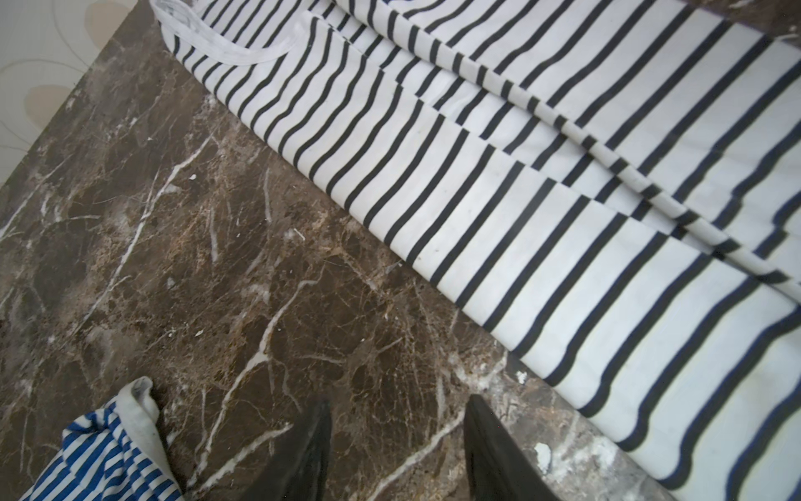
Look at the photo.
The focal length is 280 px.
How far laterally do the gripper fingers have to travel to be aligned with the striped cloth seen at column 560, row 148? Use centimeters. Close to 9.4 centimeters to the right.
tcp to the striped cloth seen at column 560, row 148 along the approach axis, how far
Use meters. Approximately 0.107 meters.
